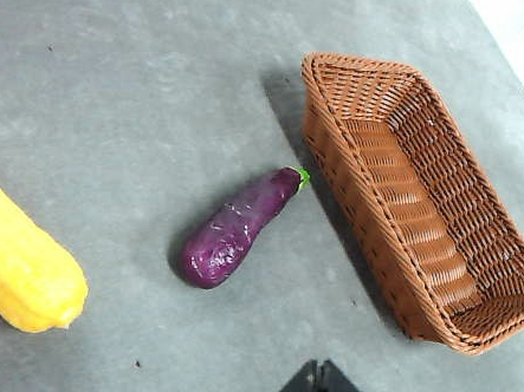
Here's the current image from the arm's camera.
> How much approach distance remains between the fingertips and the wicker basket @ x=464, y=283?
About 380mm
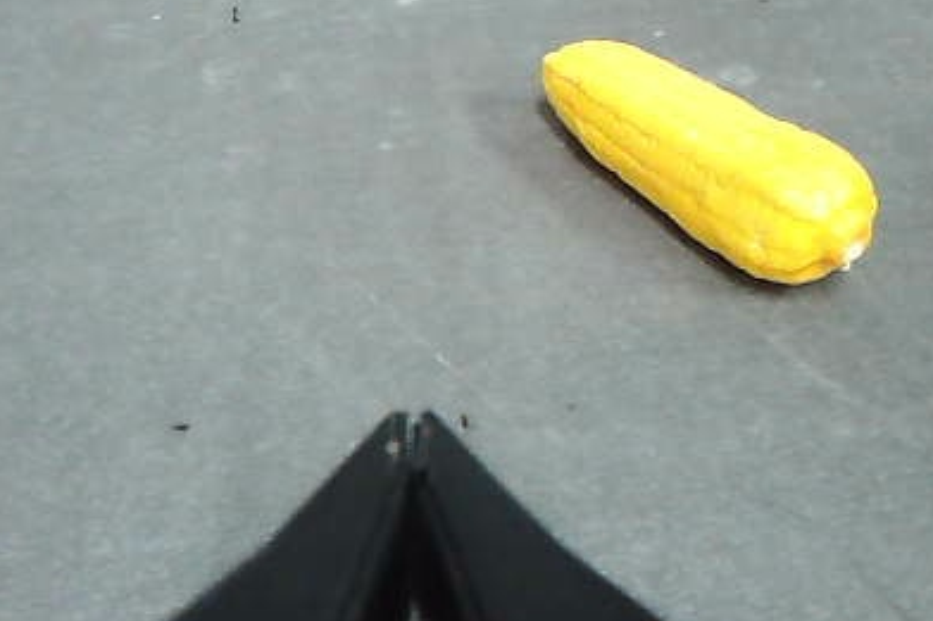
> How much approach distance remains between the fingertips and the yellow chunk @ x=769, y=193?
About 166mm
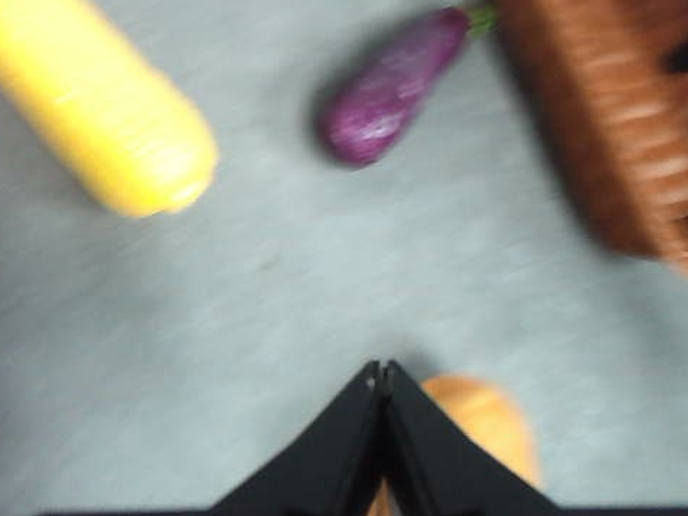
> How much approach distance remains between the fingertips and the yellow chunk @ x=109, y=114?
About 119mm
